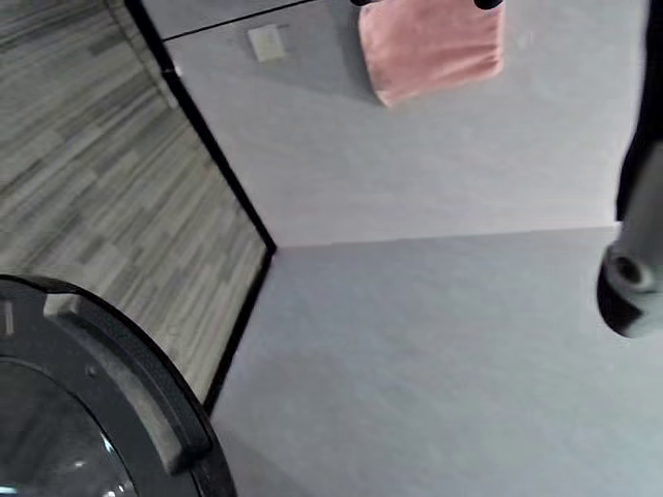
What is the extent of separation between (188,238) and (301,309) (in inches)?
19.39

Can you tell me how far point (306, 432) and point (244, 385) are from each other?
0.300 metres

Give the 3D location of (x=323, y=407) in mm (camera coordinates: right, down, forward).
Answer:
(-57, 507, 1062)

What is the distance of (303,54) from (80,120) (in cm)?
60.9

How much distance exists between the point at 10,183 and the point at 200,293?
61.2cm

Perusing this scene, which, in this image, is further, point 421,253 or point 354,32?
point 421,253

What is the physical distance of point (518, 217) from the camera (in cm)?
107.5

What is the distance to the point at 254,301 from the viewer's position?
1.321m

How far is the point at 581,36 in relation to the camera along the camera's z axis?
2.424ft

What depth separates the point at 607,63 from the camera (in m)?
0.763

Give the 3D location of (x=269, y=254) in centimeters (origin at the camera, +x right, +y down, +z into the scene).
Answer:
(-31.4, -1.5, 139.0)

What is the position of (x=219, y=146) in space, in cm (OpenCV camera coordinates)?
(-40.9, -37.4, 105.7)

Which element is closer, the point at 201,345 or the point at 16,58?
the point at 16,58

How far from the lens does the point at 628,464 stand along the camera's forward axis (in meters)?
0.715

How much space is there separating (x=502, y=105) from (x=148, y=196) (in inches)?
43.27

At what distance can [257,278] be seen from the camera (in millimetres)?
1380

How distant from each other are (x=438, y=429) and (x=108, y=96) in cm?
134.5

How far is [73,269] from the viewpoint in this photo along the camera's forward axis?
31.16 inches

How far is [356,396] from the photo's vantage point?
104.8 centimetres

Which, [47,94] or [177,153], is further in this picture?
[177,153]

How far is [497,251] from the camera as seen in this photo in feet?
3.695
